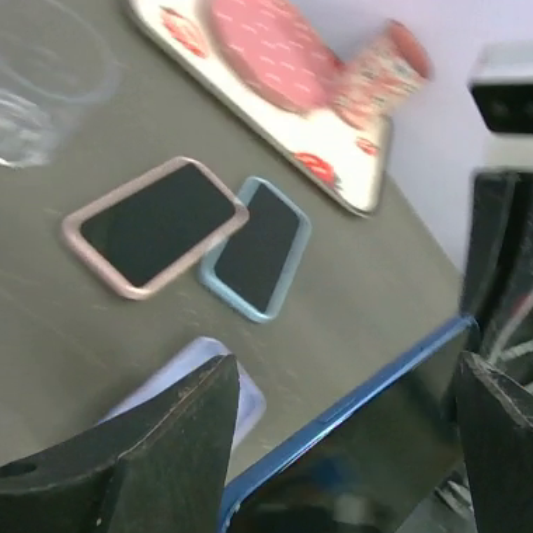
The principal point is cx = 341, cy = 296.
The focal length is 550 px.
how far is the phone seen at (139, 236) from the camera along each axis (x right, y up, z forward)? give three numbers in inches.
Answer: -6.0, 1.8, 16.4
